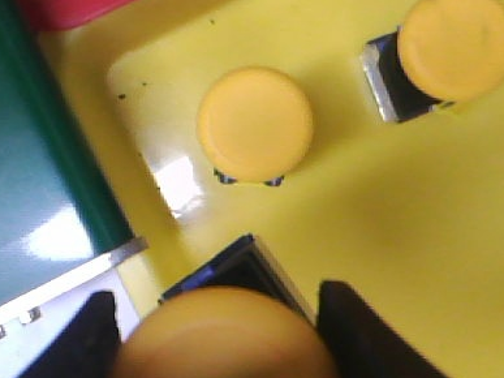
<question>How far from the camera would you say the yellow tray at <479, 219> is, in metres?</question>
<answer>0.273 m</answer>
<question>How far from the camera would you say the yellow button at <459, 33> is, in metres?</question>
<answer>0.207 m</answer>
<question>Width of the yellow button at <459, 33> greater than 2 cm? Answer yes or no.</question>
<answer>yes</answer>
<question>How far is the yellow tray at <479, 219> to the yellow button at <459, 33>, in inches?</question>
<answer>3.9 in</answer>
